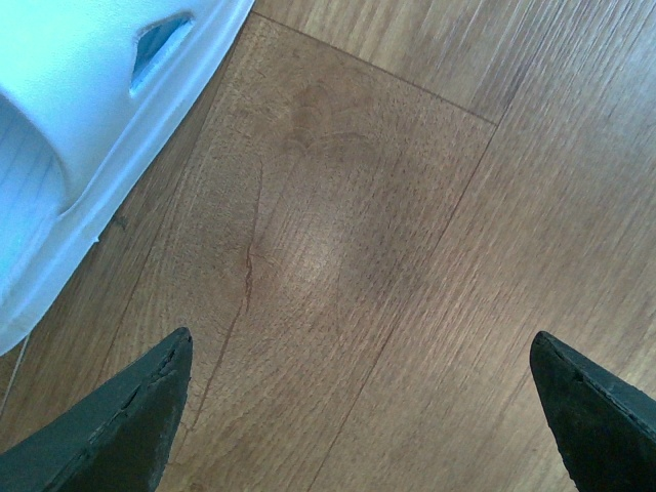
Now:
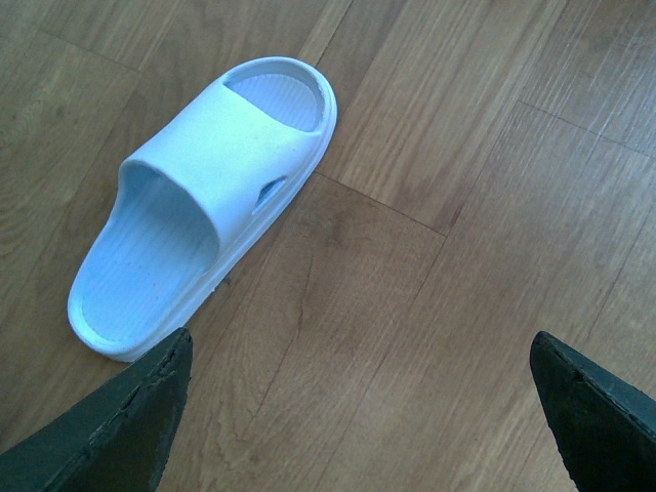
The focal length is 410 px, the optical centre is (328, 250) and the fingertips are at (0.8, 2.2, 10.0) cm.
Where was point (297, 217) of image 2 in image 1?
[228, 101]
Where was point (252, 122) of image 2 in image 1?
out of view
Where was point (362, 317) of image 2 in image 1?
[351, 271]
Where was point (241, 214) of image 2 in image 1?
[103, 97]
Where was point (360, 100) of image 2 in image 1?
out of view
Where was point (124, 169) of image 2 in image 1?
out of view
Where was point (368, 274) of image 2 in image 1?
[359, 198]
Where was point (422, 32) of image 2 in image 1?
out of view
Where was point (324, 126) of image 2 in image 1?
out of view
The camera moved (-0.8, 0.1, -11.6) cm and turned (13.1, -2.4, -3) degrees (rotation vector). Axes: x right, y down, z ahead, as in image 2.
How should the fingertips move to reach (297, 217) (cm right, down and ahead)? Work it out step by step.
Match in image 1: (228, 101)
Lens distortion: small
With the camera's turn undone = (228, 101) rotated by (-13.1, 2.4, 3) degrees = (256, 197)
Parallax in x = 256 - 297 = -41 px
Pixels from centre = 256 - 328 = -72 px
Depth = (focal length × move right - pixels from centre × move ahead) / parallax = (410 × (-0.8) - (-72) × (-11.6)) / (-41) = (-328 - 835.2) / (-41) = -1163.2 / (-41) = 28.4 cm
Right of the camera = (x - centre x) × depth / focal length = (297 - 328) × 28.4 / 410 = -2.1 cm
Down from the camera = (y - centre y) × depth / focal length = (217 - 250) × 28.4 / 410 = -2.3 cm
From the fingertips = (right, down, depth) - fingertips = (-2.1, -2.3, 28.4) - (0.8, 2.2, 10.0) = (-2.9, -4.5, 18.4) cm
Is that point where the fingertips would close? no
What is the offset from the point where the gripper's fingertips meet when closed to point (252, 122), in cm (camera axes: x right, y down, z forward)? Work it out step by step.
Match in image 1: out of view, so can't triangulate
Depth ≈ 25.0 cm
Right of the camera = (x - centre x) × depth / focal length = (252 - 328) × 25.0 / 410 = -4.6 cm
Down from the camera = (y - centre y) × depth / focal length = (122 - 250) × 25.0 / 410 = -7.8 cm
From the fingertips = (right, down, depth) - fingertips = (-4.6, -7.8, 25.0) - (0.8, 2.2, 10.0) = (-5.4, -10.0, 15.0) cm
Is that point where the fingertips would close? no
